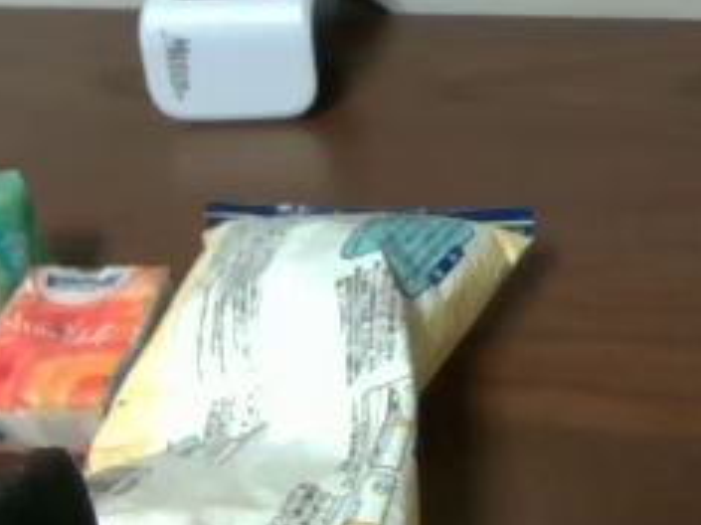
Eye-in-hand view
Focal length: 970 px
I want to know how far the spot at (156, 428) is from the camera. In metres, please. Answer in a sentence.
The depth of the spot at (156, 428) is 0.32 m.

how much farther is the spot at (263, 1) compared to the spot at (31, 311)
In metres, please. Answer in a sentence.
Along the optical axis, the spot at (263, 1) is offset behind the spot at (31, 311) by 0.13 m.

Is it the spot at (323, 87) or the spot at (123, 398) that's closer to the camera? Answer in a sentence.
For the spot at (323, 87) versus the spot at (123, 398), closer to the camera is the spot at (123, 398).

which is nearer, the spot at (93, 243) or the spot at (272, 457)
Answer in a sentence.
Comparing the spot at (93, 243) with the spot at (272, 457), the nearer to the camera is the spot at (272, 457).

